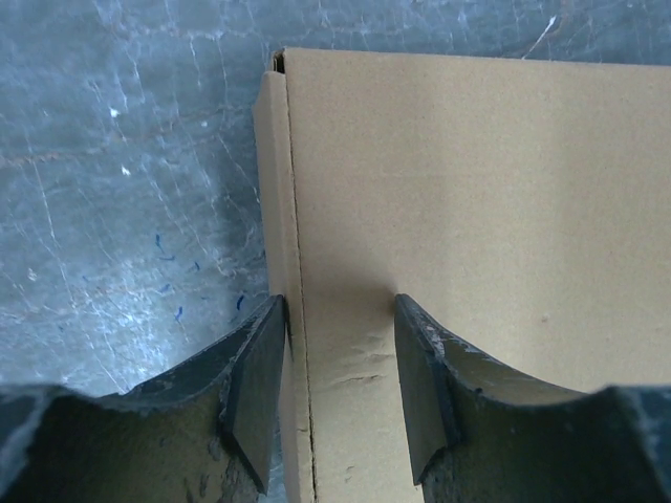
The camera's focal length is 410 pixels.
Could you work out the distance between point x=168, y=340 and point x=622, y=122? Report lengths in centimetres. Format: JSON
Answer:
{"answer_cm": 22.6}
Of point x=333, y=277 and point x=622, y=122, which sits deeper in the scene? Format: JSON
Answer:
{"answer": "point x=622, y=122"}
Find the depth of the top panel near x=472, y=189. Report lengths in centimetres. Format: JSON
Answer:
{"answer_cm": 15.8}
